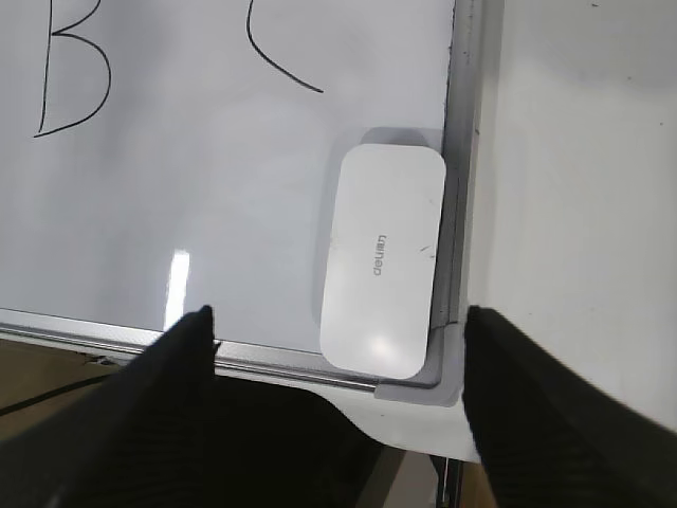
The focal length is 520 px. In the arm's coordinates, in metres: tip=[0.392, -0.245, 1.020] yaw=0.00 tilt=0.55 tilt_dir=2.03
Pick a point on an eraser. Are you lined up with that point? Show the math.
Eraser: pixel (383, 259)
Where the gripper would land: (413, 297)
Error right in the image: about -0.017 m
Error up in the image: about 0.021 m
Image right, in the arm's axes = (cos(yaw), sin(yaw)) = (cos(0.00), sin(0.00)) = (1.000, 0.000)
Image up, in the arm's axes = (-sin(yaw), cos(yaw)) = (0.000, 1.000)
Move = error right * image right + error up * image up = -0.017 * (1.000, 0.000) + 0.021 * (0.000, 1.000) = (-0.017, 0.021) m
New position = tip + move = (0.392, -0.245) + (-0.017, 0.021) = (0.375, -0.224) m
Distance to move = sqrt((-0.017)^2 + 0.021^2) = 0.027 m
Lined up (within 0.02 m)? 0.027 >= 0.02, so no
